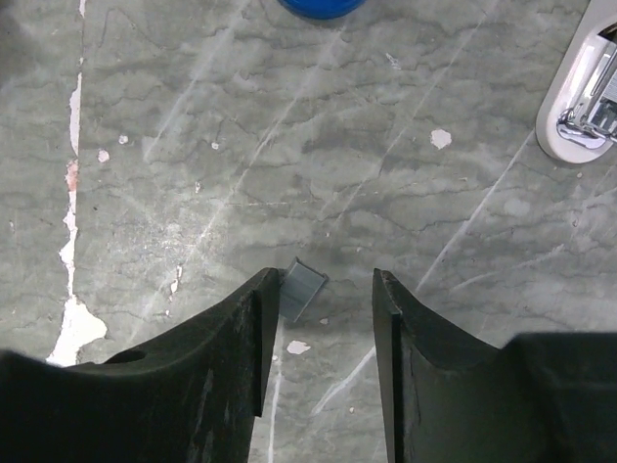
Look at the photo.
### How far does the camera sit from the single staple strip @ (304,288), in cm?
16cm

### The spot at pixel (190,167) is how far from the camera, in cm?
14cm

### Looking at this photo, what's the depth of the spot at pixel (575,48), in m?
0.13m

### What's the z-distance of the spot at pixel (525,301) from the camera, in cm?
16cm

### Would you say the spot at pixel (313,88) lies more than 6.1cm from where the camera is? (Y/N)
Y

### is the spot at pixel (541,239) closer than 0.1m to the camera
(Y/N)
N

